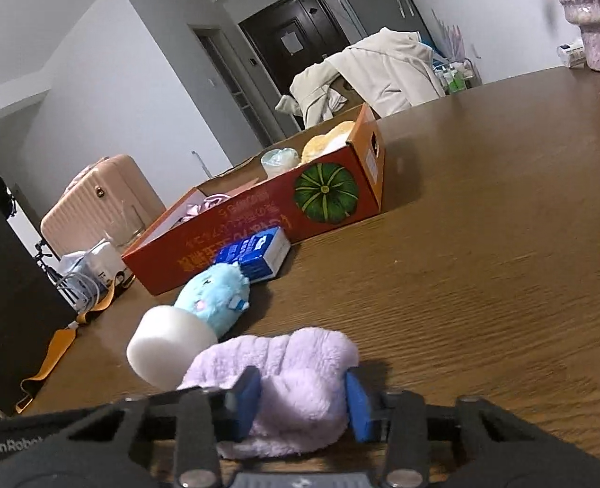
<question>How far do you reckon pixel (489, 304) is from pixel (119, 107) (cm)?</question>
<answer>345.5</answer>
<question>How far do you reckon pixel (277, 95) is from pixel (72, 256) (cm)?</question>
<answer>449.4</answer>
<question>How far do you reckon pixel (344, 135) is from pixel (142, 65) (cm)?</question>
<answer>297.0</answer>
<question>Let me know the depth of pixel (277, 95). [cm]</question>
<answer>464.0</answer>
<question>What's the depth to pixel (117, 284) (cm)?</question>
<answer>58.1</answer>
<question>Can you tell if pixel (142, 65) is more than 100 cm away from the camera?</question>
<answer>Yes.</answer>
